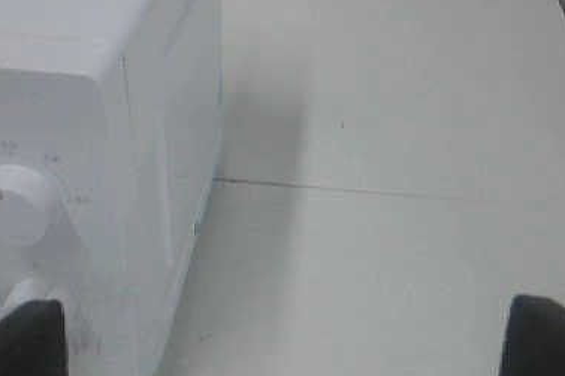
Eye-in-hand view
Along the tool axis, the microwave at (12, 20) sits beyond the tool tip by 0.250 meters.
Lining the jaws up with the microwave at (12, 20) requires a translation of 0.120 meters to the left and 0.009 meters up.
